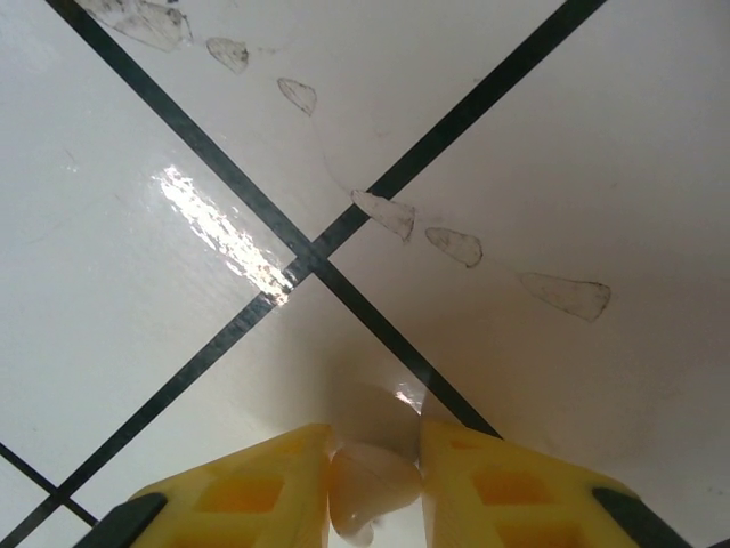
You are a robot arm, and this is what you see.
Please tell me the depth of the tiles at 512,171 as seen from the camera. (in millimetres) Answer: 72mm
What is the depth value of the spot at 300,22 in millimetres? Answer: 69mm
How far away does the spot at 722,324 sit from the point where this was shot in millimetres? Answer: 75mm
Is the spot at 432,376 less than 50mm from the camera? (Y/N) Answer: N
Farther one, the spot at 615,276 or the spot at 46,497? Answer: the spot at 46,497
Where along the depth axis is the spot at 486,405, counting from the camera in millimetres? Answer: 88mm
